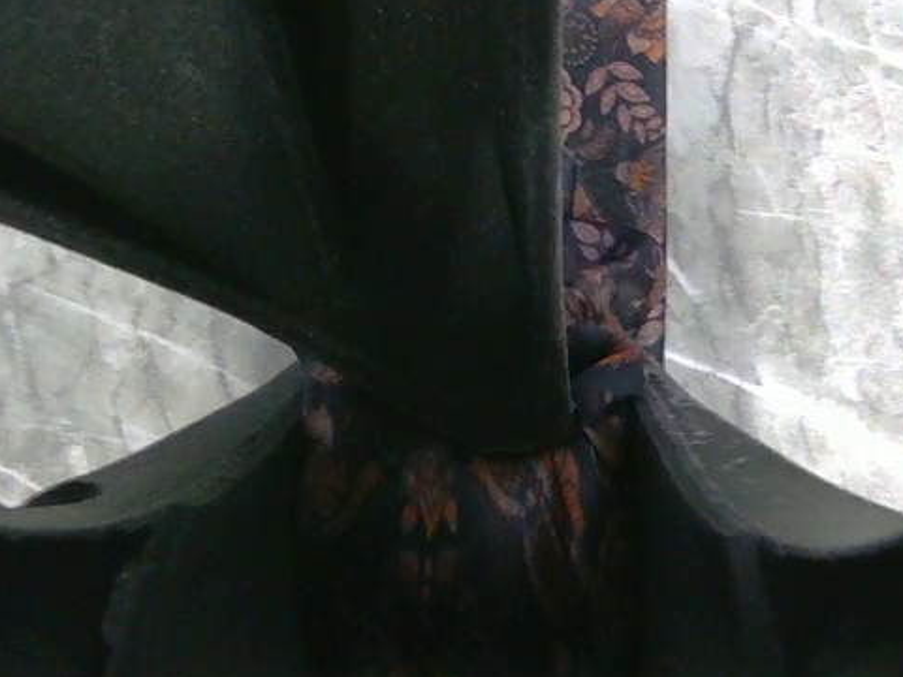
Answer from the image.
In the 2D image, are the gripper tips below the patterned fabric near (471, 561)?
no
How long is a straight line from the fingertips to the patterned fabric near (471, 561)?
5.2 centimeters
